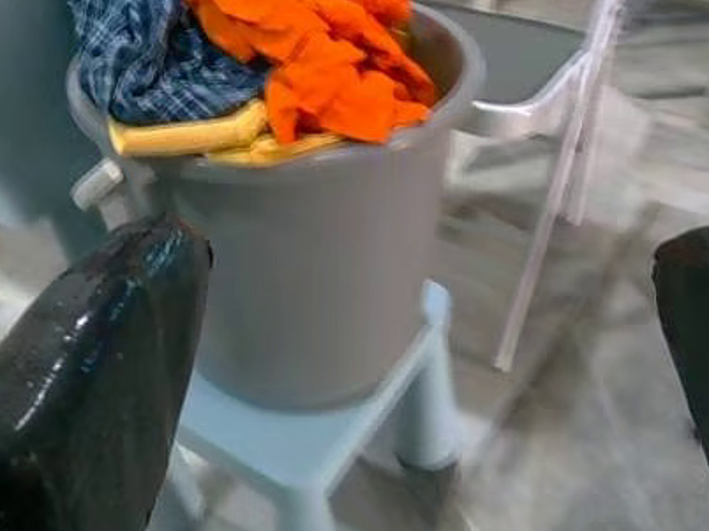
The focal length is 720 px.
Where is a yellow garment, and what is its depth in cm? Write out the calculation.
Pixel: (179, 138)
Edges: (112, 143), (267, 120)
Size in the image = sqrt((267 - 112)**2 + (143 - 120)**2) = 157 px
Real size ~ 10.0 cm
Distance = focal length * real size / size in the image = 720 * 10.0 / 157 = 45.9 cm
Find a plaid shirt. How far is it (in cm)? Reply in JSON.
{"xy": [152, 67], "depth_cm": 50.8}
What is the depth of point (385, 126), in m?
0.484
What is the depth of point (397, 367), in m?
0.723
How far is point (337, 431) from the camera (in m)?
0.687
